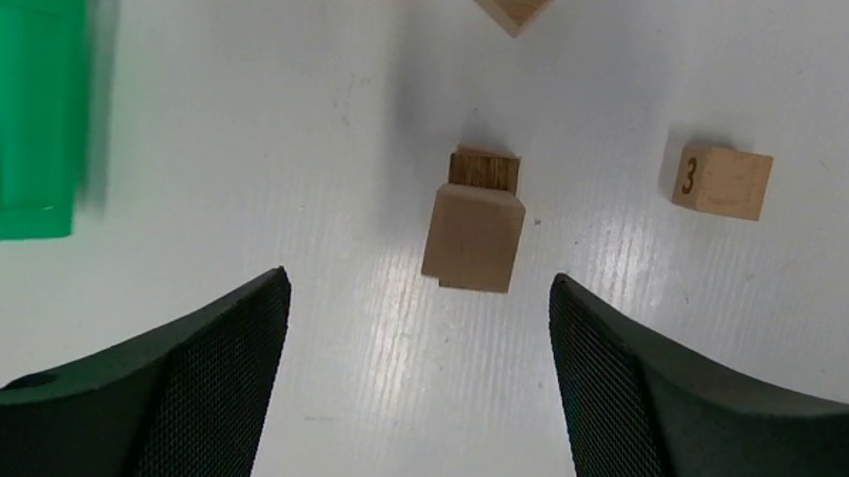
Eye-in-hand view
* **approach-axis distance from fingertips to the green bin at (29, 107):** 11.3 centimeters
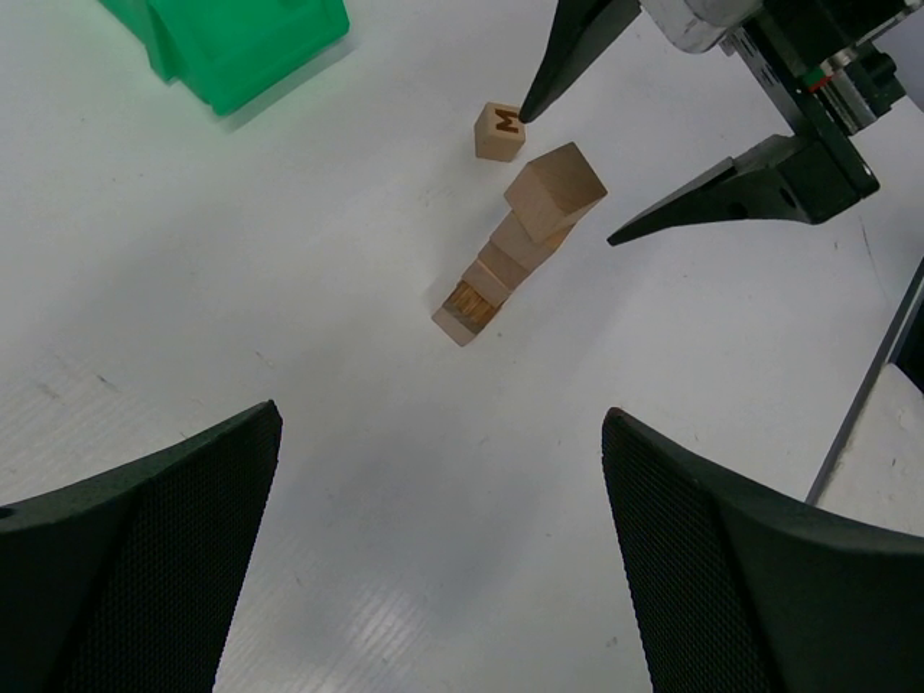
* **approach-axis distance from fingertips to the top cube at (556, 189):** 13.4 centimeters
